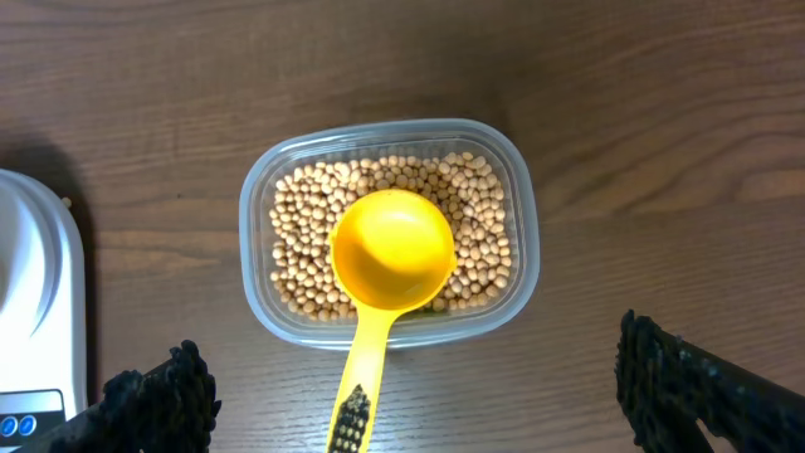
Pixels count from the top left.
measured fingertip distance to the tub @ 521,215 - 14.3 centimeters
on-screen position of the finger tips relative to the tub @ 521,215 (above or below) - below
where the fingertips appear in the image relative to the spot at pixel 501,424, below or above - above
